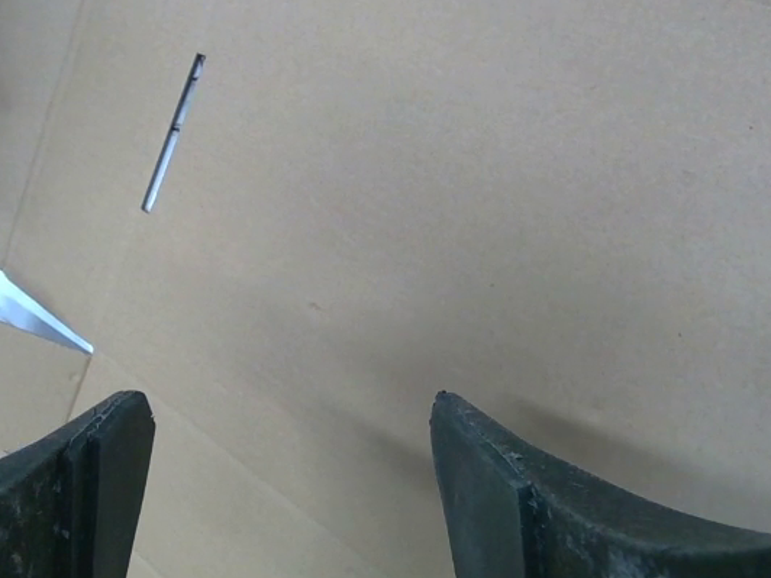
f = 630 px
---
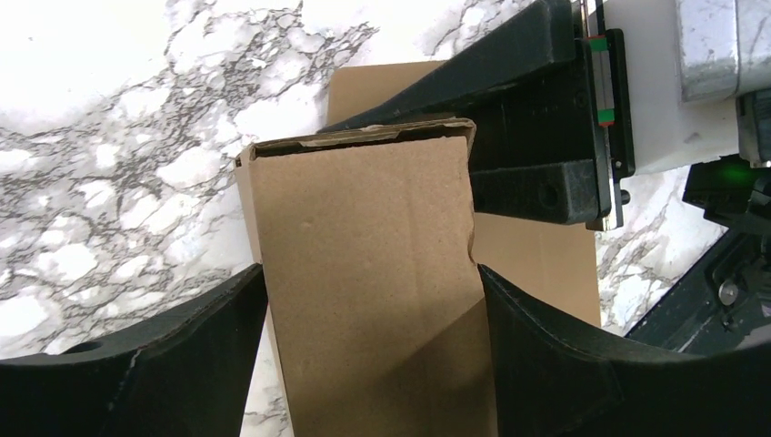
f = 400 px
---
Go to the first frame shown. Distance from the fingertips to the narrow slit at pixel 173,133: 13.0 cm.
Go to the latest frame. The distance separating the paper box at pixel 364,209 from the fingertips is 4.9 cm.
